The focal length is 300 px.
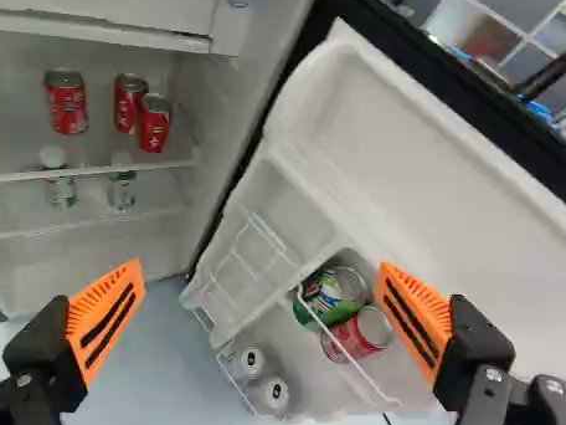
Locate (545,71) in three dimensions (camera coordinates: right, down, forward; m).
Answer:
(1.956, -1.052, 2.289)

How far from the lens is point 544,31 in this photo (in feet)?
9.517

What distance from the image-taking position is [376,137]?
0.342m

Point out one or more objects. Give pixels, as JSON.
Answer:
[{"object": "shelf", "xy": [6, 178]}]

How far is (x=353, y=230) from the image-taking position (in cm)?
35.9

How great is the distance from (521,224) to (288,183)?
249 millimetres

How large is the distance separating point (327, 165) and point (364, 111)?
3.25 inches

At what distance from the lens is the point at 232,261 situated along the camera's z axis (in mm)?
543

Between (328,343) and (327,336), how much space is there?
1.0 cm

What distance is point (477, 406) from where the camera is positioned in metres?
0.100

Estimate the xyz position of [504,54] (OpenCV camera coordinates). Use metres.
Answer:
(2.278, -1.631, 3.148)

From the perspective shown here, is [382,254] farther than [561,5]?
No

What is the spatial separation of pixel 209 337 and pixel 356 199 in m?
0.621

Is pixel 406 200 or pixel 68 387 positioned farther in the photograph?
pixel 406 200

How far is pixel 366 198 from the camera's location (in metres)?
0.377

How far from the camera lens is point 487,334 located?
120mm

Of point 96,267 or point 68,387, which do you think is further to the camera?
point 96,267

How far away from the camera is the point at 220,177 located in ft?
1.878
